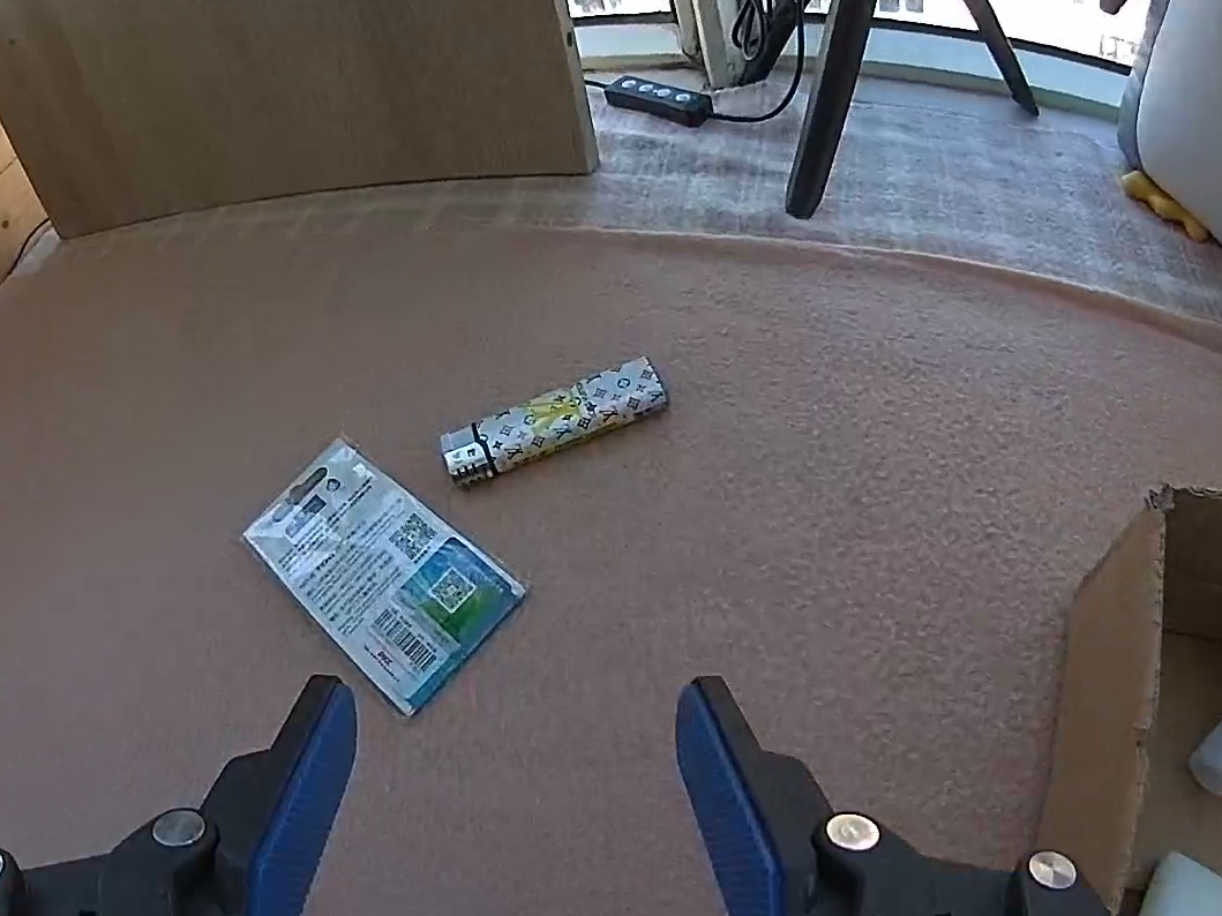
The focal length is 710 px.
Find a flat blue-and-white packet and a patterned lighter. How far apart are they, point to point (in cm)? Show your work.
Flat blue-and-white packet: pixel (387, 590), depth ≈ 23.6 cm
Patterned lighter: pixel (555, 422), depth ≈ 24.7 cm
Offset in the image plane ≈ 8.1 cm
Depth offset = 24.7 - 23.6 = 1.1 cm
Straight-line distance = √(offset in the image plane² + depth offset²) = √(8.1² + 1.1²) = 8.2 cm
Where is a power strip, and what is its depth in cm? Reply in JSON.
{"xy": [659, 99], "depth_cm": 35.1}
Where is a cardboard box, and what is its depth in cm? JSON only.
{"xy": [1121, 630], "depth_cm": 11.9}
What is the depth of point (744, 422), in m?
0.24
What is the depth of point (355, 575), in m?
0.24
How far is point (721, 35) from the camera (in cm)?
33.0
